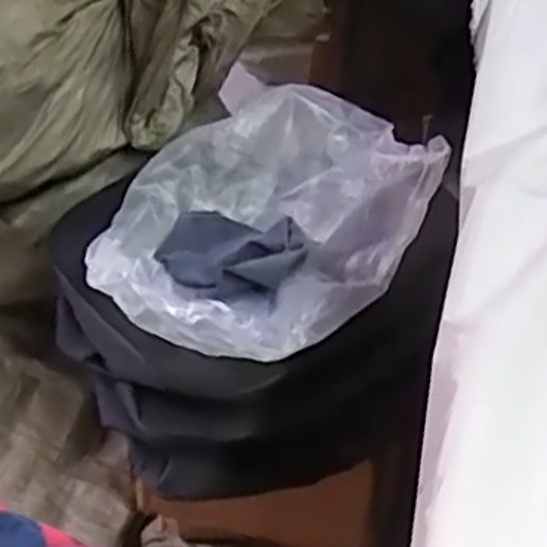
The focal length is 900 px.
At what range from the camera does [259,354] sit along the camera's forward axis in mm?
891

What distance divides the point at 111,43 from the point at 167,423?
0.549 metres

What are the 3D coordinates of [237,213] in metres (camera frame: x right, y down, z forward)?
(-0.045, -0.073, 1.106)

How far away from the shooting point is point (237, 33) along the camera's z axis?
1.201m

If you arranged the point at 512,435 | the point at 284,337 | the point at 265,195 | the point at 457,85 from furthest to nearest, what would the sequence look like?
the point at 457,85, the point at 265,195, the point at 284,337, the point at 512,435

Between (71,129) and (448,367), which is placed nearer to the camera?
(448,367)

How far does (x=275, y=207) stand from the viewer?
1112mm

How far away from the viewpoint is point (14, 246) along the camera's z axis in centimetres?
127.2

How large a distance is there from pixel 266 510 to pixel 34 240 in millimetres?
496

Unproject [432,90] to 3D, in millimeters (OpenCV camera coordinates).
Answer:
(303, -347, 1729)

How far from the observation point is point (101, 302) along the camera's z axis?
0.998 m

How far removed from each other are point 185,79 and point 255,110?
14.0 cm

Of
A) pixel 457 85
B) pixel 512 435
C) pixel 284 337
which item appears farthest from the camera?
pixel 457 85

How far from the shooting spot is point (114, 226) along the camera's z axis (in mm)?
1038

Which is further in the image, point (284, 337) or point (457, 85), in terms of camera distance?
point (457, 85)

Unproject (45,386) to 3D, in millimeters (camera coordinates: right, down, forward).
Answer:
(-355, 176, 1384)

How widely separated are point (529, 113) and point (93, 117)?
1.832 feet

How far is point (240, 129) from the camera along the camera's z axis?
1.131 meters

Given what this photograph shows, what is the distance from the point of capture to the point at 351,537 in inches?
42.42

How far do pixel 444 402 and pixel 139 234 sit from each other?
572mm

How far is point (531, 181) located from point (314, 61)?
1.247 meters

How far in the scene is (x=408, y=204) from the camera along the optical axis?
1.026 m
